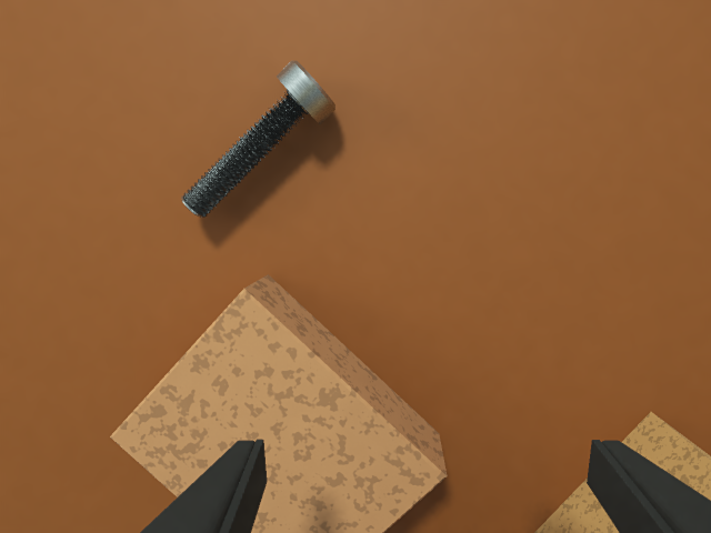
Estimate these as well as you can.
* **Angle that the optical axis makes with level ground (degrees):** 80
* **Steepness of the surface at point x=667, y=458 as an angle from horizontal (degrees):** 90
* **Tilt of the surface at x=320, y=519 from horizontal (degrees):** 0
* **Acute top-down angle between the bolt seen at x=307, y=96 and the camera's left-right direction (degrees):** 43
